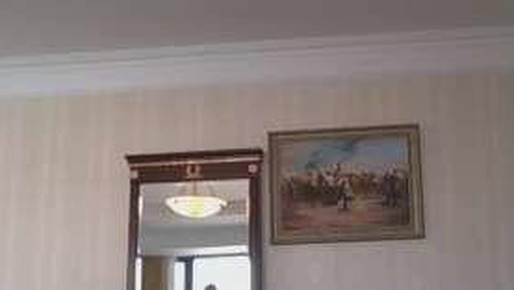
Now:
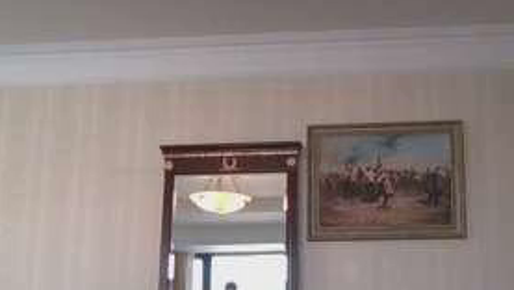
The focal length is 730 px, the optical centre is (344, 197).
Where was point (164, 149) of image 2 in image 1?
[129, 159]
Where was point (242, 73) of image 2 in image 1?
[204, 82]
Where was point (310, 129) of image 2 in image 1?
[271, 135]
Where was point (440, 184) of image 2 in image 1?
[398, 186]
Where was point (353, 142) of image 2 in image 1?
[313, 147]
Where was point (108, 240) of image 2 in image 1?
[76, 249]
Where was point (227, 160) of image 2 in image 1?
[190, 168]
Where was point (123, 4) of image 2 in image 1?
[83, 19]
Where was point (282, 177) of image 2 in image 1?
[245, 183]
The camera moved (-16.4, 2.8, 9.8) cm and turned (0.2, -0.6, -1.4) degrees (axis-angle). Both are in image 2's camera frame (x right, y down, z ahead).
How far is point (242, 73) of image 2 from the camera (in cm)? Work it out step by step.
Match in image 1: (204, 82)
Lens distortion: small
Without the rotation = (204, 82) rotated by (-0.2, 0.6, 1.4) degrees = (215, 82)
Disparity in x = 215 - 242 = -27 px
Pixels from centre = 215 - 344 = -129 px
Depth = (focal length · move right - pixels from centre · move ahead) / disparity = (730 · (-16.4) - (-129) · 9.8) / (-27) = (-11972 - (-1264.2)) / (-27) = -10707.8 / (-27) = 396.6 cm
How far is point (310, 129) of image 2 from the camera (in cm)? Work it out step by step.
Match in image 1: (271, 135)
Lens distortion: small
Without the rotation = (271, 135) rotated by (-0.2, 0.6, 1.4) degrees = (280, 136)
Disparity in x = 280 - 310 = -30 px
Pixels from centre = 280 - 344 = -64 px
Depth = (focal length · move right - pixels from centre · move ahead) / disparity = (730 · (-16.4) - (-64) · 9.8) / (-30) = (-11972 - (-627.2)) / (-30) = -11344.8 / (-30) = 378.2 cm
